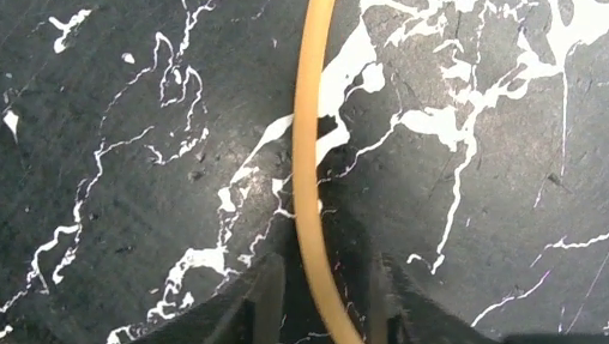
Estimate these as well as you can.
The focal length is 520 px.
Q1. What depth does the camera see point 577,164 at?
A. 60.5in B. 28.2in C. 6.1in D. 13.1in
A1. C.

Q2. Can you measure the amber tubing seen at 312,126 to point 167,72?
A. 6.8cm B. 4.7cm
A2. B.

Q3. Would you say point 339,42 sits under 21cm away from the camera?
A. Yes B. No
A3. A.

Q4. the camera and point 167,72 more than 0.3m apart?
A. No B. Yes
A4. A.

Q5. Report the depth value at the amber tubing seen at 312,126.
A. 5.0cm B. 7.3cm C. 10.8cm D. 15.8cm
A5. D.

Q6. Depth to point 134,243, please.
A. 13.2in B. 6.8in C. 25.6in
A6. B.

